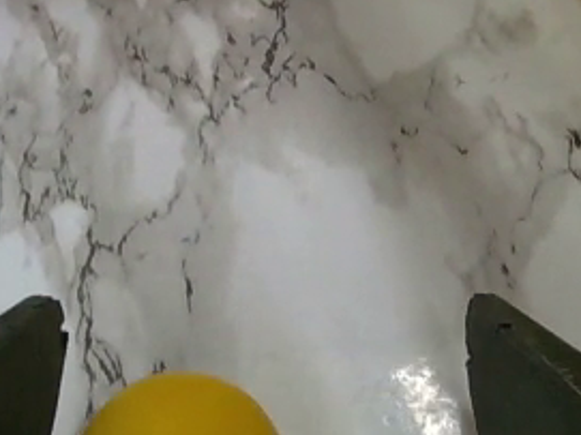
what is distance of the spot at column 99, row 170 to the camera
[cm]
Approximately 21.5 centimetres.
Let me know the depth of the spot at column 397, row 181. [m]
Approximately 0.200 metres.
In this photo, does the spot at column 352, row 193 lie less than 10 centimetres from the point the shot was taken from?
Nope.
